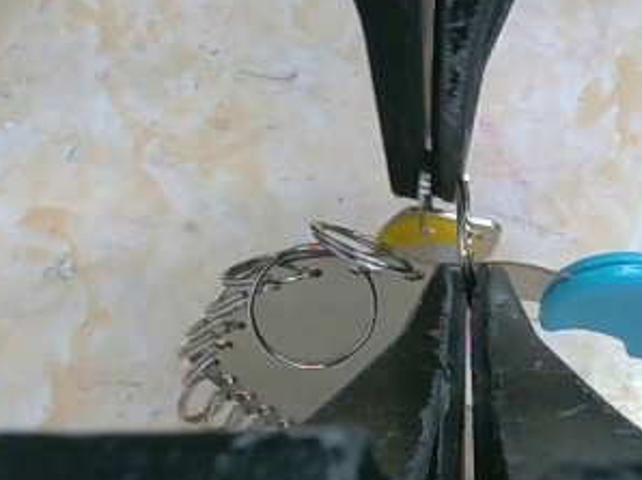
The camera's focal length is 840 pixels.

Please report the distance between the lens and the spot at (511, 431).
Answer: 7.9 cm
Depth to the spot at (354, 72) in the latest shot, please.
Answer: 38.8 cm
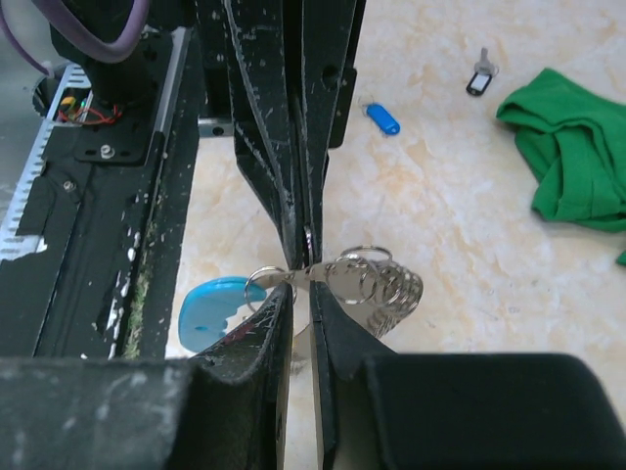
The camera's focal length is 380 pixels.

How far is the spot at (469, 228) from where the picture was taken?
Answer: 38.6 cm
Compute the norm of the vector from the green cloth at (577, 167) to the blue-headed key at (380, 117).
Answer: 20.3 cm
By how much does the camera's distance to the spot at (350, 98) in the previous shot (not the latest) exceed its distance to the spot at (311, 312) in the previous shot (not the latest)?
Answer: 21.8 cm
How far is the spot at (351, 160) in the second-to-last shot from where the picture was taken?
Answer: 36.3 cm
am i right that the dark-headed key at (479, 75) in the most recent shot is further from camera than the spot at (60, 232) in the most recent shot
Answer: Yes
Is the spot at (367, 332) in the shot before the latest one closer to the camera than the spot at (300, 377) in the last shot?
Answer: Yes
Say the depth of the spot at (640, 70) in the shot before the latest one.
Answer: 37.0 cm
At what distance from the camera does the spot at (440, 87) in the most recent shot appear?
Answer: 47.0 cm
